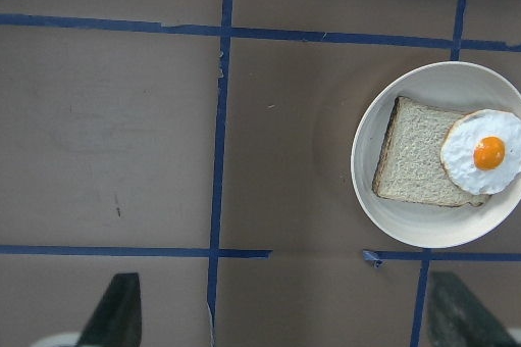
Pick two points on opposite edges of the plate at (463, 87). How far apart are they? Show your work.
Physical size ≈ 19.9 cm
Edge pixels: (443, 62), (443, 247)
Size in pixels = 247 − 62 = 185 px
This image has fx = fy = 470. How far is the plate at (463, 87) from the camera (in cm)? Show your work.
Distance = focal length × physical size ÷ size in pixels = 470 × 19.9 ÷ 185 = 50.6 cm
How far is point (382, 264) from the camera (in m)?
0.534
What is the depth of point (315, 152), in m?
0.504
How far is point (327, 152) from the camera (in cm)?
50.5
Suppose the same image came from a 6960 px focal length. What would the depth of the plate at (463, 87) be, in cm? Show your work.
Distance = focal length × physical size ÷ size in pixels = 6960 × 19.9 ÷ 185 = 748.7 cm
